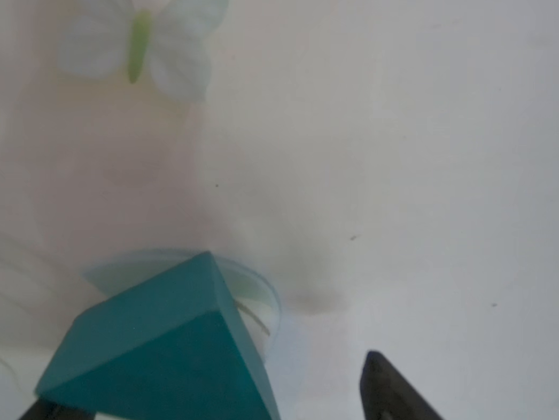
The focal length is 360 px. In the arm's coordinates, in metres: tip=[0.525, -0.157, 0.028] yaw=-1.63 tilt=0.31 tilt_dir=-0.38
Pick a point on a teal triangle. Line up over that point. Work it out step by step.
Teal triangle: at (171, 362)
Spot straight below the gripper: (234, 375)
Offset right in the picture: about -0.015 m
Offset up in the picture: about 0.015 m
Picture right, in the arm's axes = (cos(yaw), sin(yaw)) = (cos(-1.63), sin(-1.63)) = (-0.059, -0.998)
Picture up, in the arm's axes = (-sin(yaw), cos(yaw)) = (0.998, -0.059)
Move = offset right * picture right + offset up * picture up = -0.015 * (-0.059, -0.998) + 0.015 * (0.998, -0.059) = (0.016, 0.014) m
Target = tip + move = (0.525, -0.157) + (0.016, 0.014) = (0.541, -0.143) m
Length of the move = sqrt(0.016^2 + 0.014^2) = 0.021 m
Lined up before moving (within 0.02 m)? 0.021 >= 0.02, so no
